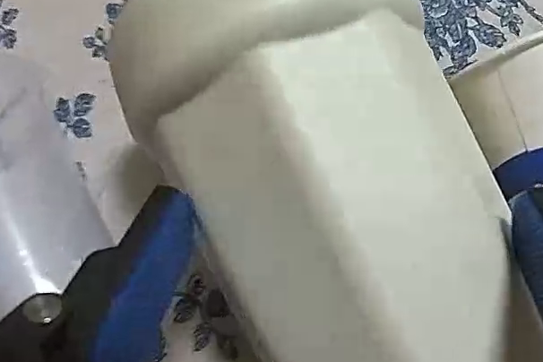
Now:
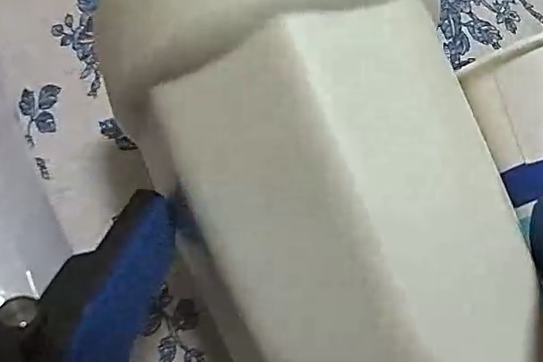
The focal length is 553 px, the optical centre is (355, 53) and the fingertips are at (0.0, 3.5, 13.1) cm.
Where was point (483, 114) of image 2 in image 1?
[484, 110]
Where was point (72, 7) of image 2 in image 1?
[102, 21]
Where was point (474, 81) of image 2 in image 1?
[477, 80]
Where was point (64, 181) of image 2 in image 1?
[100, 183]
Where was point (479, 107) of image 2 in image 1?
[480, 104]
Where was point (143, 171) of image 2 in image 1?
[160, 175]
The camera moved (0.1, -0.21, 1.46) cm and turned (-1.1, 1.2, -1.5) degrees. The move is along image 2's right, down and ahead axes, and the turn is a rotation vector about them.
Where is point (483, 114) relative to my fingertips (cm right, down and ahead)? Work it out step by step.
Match in image 1: (484, 110)
Lens distortion: too large to triangulate
Estimated depth ≈ 13.7 cm
Right of the camera = (x − centre x) × depth ÷ focal length = (483 − 355) × 13.7 ÷ 553 = 3.2 cm
Down from the camera = (y − centre y) × depth ÷ focal length = (114 − 53) × 13.7 ÷ 553 = 1.5 cm
From the fingertips = (right, down, depth) − fingertips = (3.2, 1.5, 13.7) − (0.0, 3.5, 13.1) = (3.2, -2.0, 0.6) cm
Between the fingers? maybe
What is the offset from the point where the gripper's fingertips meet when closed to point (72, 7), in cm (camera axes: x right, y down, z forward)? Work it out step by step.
Match in image 1: (102, 21)
Lens distortion: too large to triangulate
Estimated depth ≈ 18.8 cm
Right of the camera ≈ -10.7 cm
Down from the camera ≈ -1.7 cm
From the fingertips = (right, down, depth) − fingertips = (-10.7, -1.7, 18.8) − (0.0, 3.5, 13.1) = (-10.7, -5.2, 5.7) cm
Between the fingers? no
